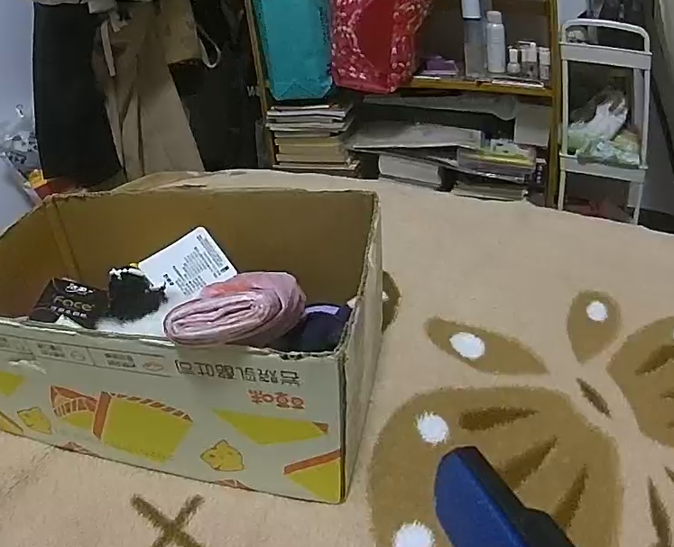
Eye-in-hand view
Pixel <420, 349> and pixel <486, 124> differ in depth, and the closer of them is pixel <420, 349>.
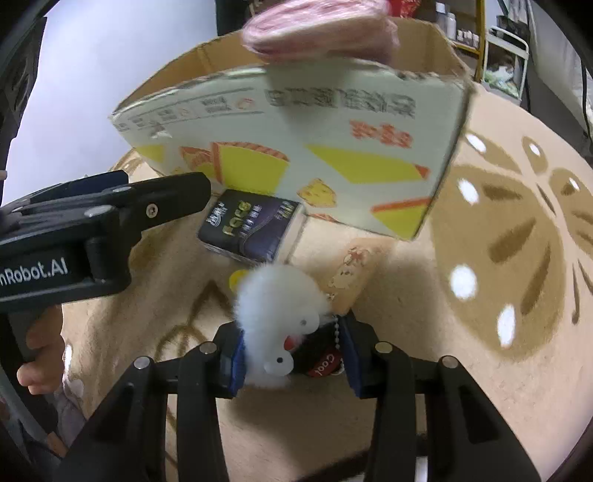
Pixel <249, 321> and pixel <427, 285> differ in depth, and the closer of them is pixel <249, 321>.
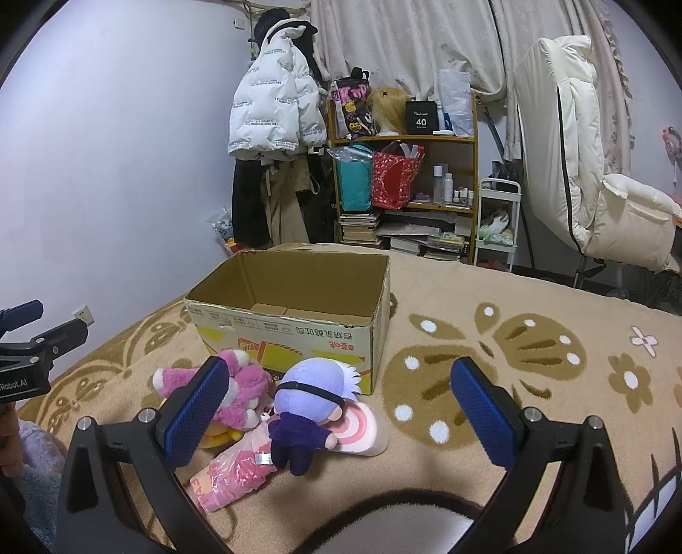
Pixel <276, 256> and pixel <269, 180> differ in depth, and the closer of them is pixel <276, 256>.
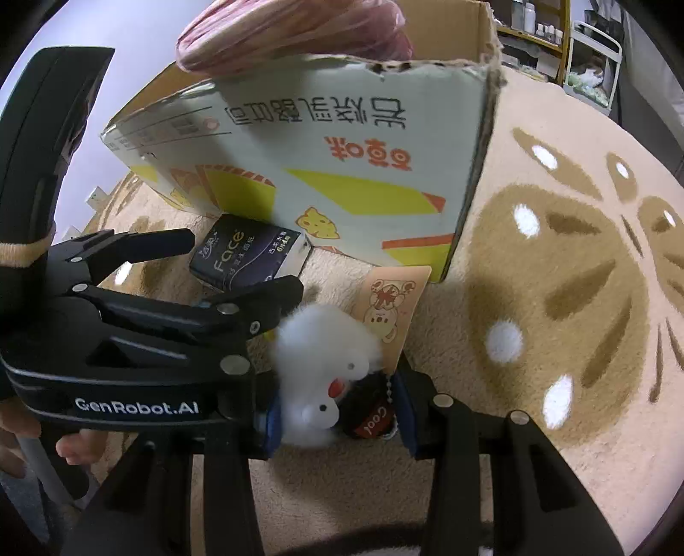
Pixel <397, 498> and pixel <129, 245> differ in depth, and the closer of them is pixel <397, 498>.
